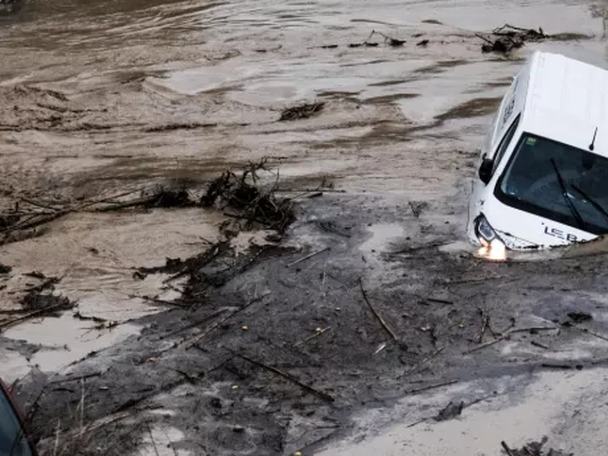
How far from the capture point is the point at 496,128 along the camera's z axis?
12655 mm

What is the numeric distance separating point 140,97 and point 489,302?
22.4 feet

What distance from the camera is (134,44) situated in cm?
1848

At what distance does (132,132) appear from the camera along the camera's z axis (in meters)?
15.0

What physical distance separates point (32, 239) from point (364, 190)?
317 centimetres

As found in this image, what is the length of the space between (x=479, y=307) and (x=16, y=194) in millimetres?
5125

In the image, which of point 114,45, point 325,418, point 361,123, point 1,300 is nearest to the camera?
point 325,418

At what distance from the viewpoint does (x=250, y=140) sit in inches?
584

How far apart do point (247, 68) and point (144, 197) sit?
4.59m

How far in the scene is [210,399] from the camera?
920 cm

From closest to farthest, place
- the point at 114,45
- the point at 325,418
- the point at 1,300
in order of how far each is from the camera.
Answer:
the point at 325,418
the point at 1,300
the point at 114,45

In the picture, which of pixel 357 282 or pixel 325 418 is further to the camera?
pixel 357 282

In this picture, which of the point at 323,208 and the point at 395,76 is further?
the point at 395,76

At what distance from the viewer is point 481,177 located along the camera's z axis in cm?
1172

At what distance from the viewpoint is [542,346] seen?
9.91m

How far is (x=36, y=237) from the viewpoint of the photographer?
12.3m

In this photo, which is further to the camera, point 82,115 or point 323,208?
point 82,115

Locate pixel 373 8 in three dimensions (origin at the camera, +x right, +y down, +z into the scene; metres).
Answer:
(1.01, -3.20, 20.43)

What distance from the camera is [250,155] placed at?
14.3 m

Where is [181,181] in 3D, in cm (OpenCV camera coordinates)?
(-120, -45, 1359)

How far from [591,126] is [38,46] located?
29.2 ft

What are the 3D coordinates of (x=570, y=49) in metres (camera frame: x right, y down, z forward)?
(3.45, -2.32, 18.34)

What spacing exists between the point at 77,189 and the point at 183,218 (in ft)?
4.66
